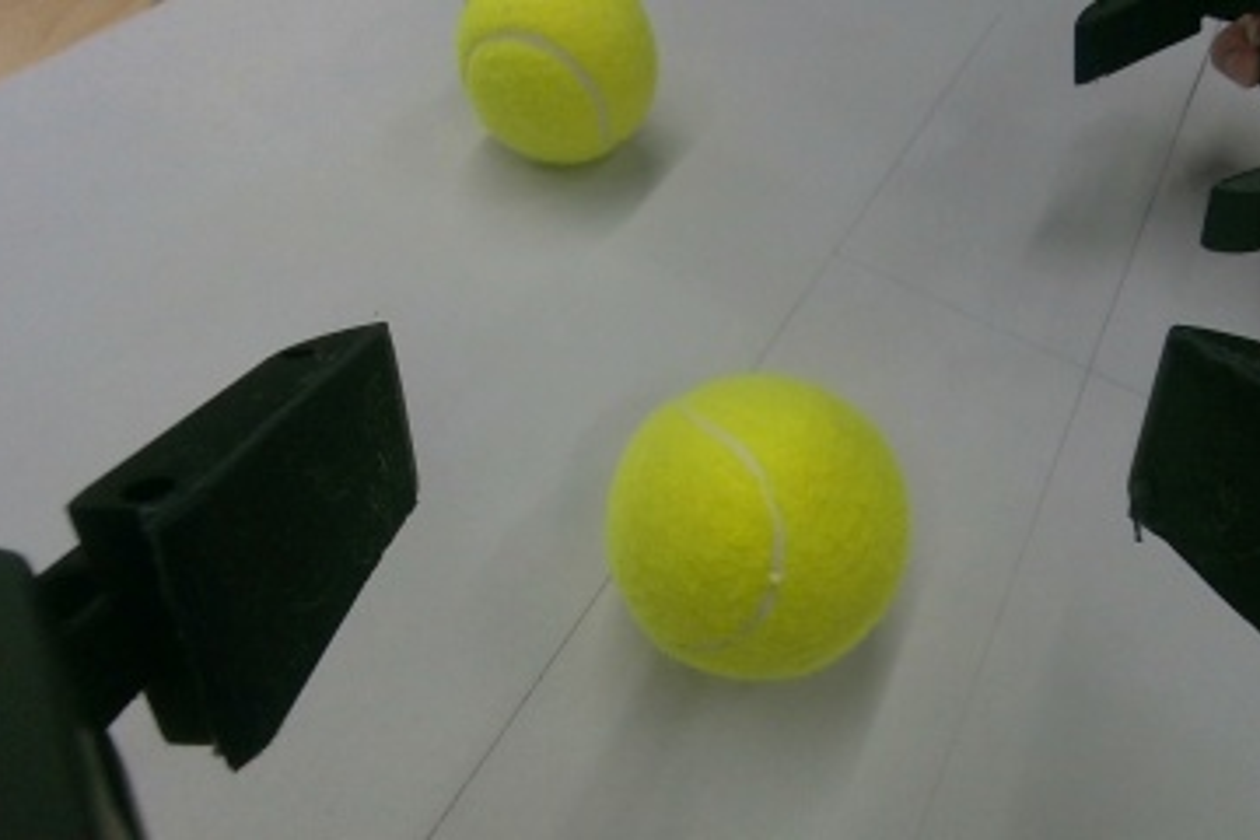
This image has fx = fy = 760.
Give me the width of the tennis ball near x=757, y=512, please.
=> ~61 mm
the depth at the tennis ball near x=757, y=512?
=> ~140 mm
